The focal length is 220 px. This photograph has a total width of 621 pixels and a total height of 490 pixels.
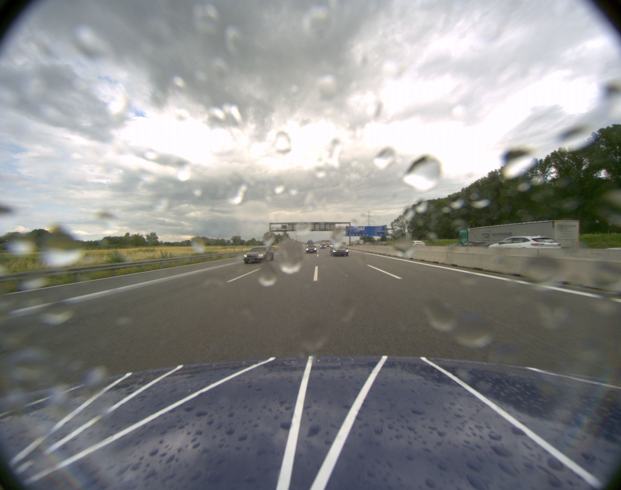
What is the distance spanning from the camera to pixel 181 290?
337 inches

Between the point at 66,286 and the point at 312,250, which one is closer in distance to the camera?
the point at 66,286

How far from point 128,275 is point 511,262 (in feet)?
70.2

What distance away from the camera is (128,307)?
20.8 ft

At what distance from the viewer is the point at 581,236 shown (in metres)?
23.0

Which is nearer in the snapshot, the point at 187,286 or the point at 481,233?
the point at 187,286

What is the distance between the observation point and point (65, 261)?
24470 millimetres

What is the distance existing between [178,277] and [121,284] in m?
2.43

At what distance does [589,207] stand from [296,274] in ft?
353

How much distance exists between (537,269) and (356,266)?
28.6 feet

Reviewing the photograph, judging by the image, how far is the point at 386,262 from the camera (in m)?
17.0

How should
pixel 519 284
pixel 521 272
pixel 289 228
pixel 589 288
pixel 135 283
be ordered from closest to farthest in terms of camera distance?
1. pixel 589 288
2. pixel 519 284
3. pixel 521 272
4. pixel 135 283
5. pixel 289 228

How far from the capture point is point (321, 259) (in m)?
21.7

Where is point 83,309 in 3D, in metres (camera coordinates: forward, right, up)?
(6.17, -6.47, -1.77)

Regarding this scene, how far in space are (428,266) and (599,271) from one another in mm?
7371

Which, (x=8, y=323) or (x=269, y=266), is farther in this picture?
(x=269, y=266)

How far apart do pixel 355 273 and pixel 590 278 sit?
7.94 metres

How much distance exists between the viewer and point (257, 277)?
11283 millimetres

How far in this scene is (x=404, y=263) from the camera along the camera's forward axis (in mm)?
16502

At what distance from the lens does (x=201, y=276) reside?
12.6 metres

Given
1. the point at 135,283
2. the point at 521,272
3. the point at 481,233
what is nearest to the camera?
the point at 521,272

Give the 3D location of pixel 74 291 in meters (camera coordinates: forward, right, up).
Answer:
(8.89, -9.69, -1.80)

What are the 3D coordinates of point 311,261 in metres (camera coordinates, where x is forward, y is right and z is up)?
(20.84, -0.01, -1.32)
